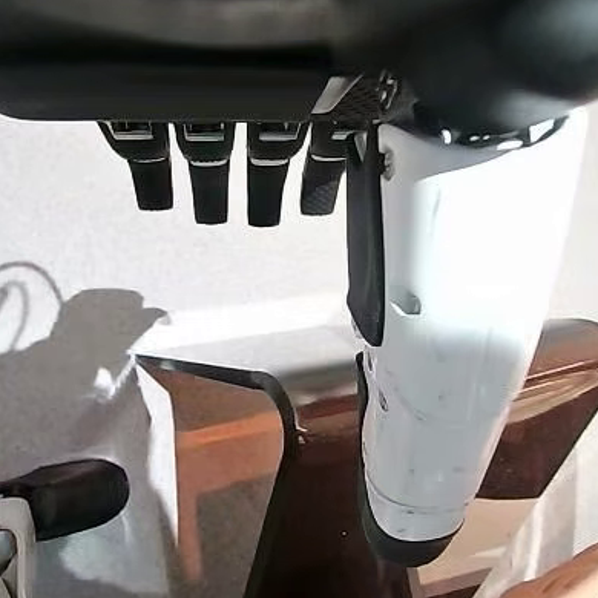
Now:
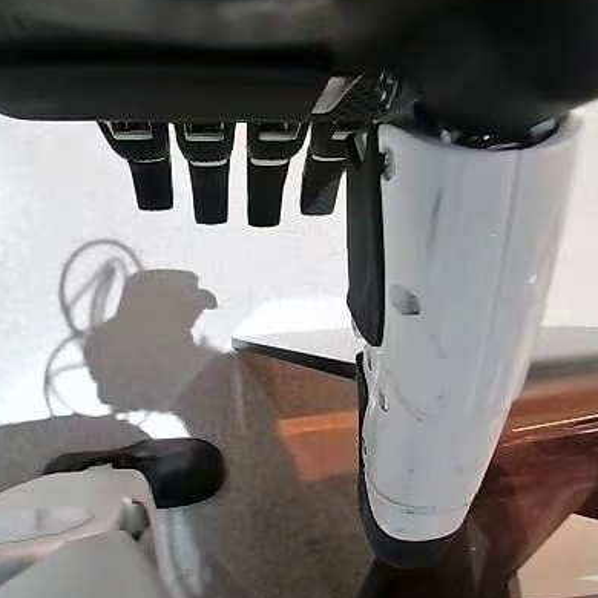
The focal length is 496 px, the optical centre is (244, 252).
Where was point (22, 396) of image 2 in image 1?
out of view
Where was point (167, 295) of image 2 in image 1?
[64, 313]
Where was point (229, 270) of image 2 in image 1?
[129, 285]
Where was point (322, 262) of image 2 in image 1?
[223, 274]
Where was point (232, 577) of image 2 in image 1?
out of view
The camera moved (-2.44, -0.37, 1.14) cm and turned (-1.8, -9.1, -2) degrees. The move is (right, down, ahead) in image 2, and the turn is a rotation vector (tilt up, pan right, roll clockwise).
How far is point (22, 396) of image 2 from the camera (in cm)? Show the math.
Same point in image 1: out of view, so can't triangulate
Estimated depth ≈ 50.5 cm
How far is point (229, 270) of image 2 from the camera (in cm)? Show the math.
Same point in image 1: (129, 285)
Lens distortion: small
Without the rotation = (129, 285) rotated by (1.8, 9.1, 2) degrees = (209, 266)
Parallax in x = 209 − 229 = -20 px
Pixels from centre = 209 − 244 = -35 px
Depth = (focal length × move right − pixels from centre × move ahead) ÷ parallax = (496 × (-2.44) − (-35) × 1.14) ÷ (-20) = (-1210.24 − (-39.9)) ÷ (-20) = -1170.34 ÷ (-20) = 58.5 cm
